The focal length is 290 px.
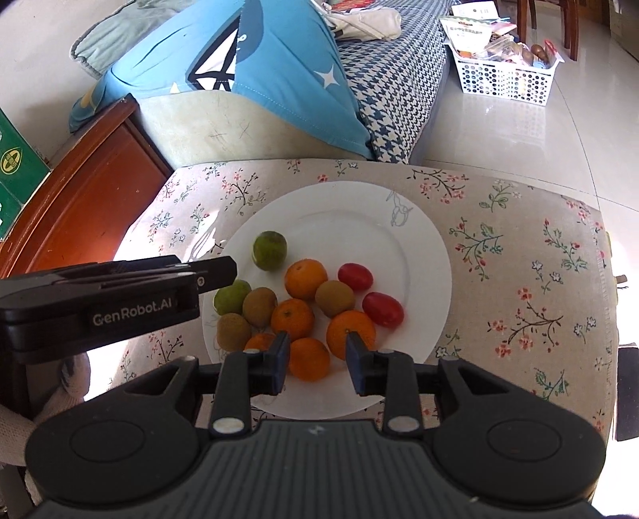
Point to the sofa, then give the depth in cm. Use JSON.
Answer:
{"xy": [399, 88], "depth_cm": 43.0}

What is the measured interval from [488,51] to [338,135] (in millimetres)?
877

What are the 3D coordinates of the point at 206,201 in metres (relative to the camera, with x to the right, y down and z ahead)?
(-0.138, -0.086, 0.355)

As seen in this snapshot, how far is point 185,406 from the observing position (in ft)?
0.223

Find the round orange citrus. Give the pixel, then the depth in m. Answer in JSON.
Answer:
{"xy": [310, 358], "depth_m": 0.181}

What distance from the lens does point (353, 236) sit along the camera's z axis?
246 mm

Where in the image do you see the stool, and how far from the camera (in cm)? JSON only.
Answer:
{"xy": [519, 256], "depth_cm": 19.3}

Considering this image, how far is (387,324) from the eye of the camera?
188 millimetres

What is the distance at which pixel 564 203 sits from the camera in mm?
195

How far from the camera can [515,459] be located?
0.126ft

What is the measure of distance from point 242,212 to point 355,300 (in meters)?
0.170

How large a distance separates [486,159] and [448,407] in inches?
33.60

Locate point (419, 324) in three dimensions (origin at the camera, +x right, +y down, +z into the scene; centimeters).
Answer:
(6.9, 3.7, 18.5)

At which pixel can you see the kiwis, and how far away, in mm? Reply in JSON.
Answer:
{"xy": [260, 306], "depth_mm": 217}

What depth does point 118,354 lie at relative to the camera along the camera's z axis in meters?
0.279

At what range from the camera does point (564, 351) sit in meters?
0.147

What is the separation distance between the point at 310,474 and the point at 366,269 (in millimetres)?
178

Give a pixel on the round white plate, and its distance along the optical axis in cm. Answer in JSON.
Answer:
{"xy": [423, 240], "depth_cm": 21.2}

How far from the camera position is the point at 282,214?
0.278 metres

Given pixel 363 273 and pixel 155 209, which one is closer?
pixel 363 273

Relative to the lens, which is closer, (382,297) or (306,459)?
(306,459)

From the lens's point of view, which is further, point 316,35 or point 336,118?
point 336,118

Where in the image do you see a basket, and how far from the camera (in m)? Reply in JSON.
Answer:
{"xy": [505, 76], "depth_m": 0.700}
